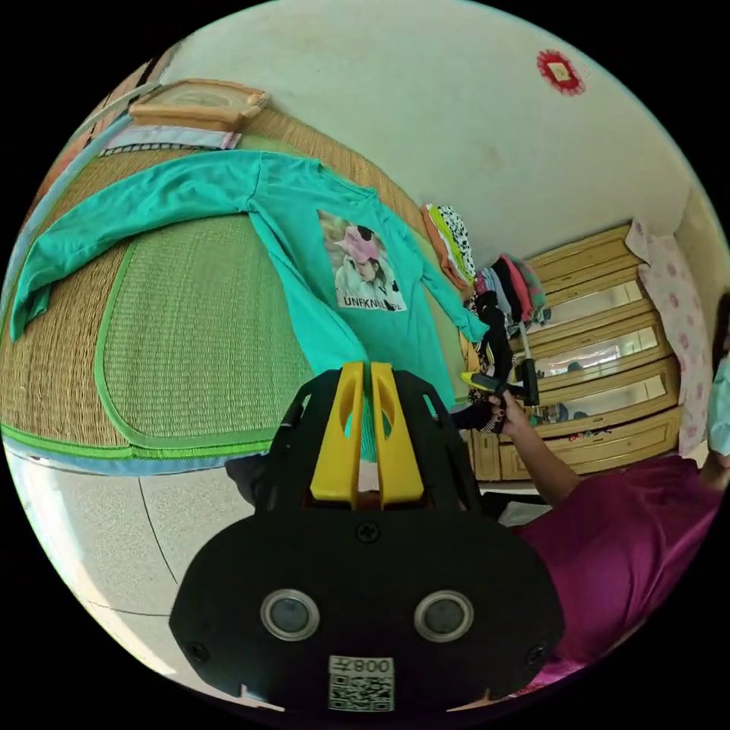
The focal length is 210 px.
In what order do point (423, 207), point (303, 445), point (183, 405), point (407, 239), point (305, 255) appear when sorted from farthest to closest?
point (423, 207) → point (407, 239) → point (305, 255) → point (183, 405) → point (303, 445)

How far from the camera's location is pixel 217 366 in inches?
8.98

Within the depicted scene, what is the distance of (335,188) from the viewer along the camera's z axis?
1.547ft

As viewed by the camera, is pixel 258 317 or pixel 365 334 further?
pixel 365 334

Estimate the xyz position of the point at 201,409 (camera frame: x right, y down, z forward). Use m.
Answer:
(-0.195, 0.045, 0.204)

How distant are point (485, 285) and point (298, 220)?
4.394 ft

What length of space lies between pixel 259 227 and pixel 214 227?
0.258 ft

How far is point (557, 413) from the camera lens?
1.317 metres

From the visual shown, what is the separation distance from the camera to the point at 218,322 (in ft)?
0.783

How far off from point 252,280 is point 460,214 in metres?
1.314

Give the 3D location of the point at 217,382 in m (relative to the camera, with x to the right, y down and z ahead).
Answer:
(-0.185, 0.013, 0.225)

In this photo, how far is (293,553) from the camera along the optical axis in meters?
0.041

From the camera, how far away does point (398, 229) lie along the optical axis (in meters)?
0.642

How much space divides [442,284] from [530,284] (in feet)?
2.824

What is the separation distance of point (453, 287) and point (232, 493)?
134.1 centimetres

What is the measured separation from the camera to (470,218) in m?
1.040

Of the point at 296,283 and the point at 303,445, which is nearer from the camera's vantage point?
the point at 303,445

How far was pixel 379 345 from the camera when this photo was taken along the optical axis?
457 mm

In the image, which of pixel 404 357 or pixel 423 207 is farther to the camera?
pixel 423 207

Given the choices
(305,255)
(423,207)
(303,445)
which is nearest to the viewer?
(303,445)

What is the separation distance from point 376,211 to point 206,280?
57.3 centimetres

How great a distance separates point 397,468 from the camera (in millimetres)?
68

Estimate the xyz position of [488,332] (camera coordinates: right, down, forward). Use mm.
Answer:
(532, -170, 843)
